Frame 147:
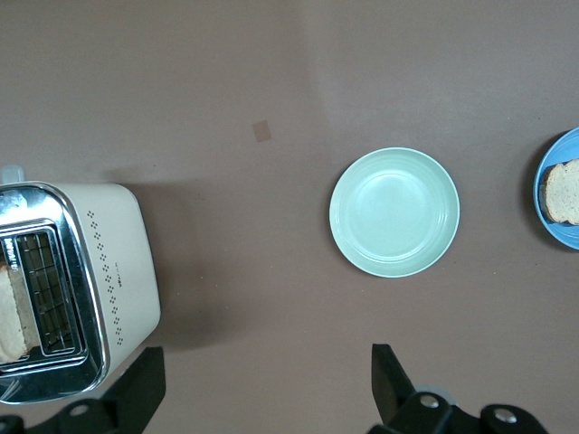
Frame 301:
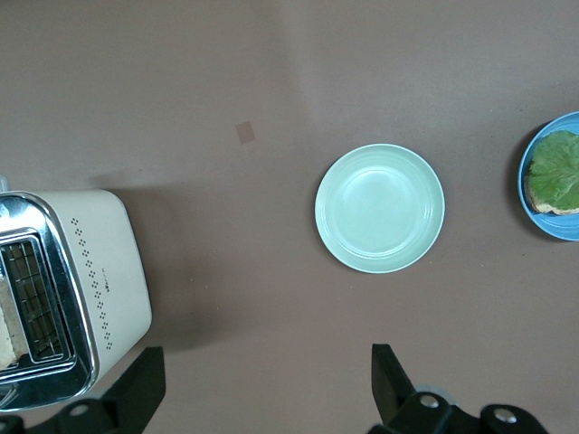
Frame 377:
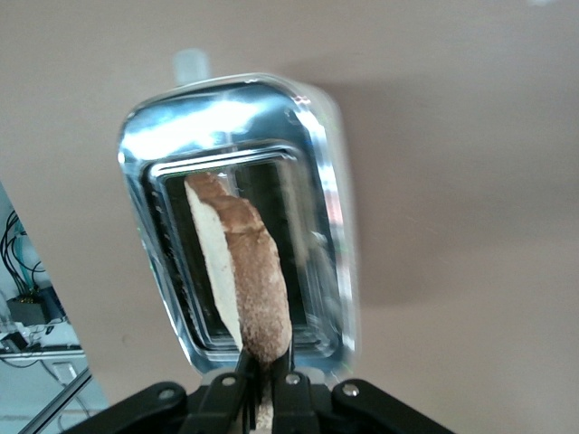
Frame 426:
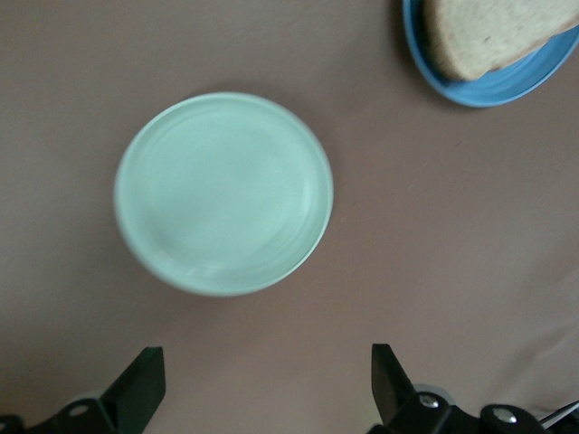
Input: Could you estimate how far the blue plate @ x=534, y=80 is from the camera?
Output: 355 mm
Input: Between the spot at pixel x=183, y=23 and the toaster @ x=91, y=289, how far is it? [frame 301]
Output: 406 mm
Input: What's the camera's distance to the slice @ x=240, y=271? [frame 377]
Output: 137 mm
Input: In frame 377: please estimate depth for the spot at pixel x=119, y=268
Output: 501 mm
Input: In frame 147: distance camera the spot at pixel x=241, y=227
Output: 558 mm
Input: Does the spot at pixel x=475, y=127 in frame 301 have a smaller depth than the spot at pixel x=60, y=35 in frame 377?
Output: No
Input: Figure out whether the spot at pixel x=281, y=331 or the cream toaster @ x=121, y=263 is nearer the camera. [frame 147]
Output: The cream toaster @ x=121, y=263
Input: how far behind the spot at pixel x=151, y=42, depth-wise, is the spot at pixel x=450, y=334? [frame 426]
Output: 208 mm
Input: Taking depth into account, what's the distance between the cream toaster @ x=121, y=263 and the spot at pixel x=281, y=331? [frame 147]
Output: 269 mm
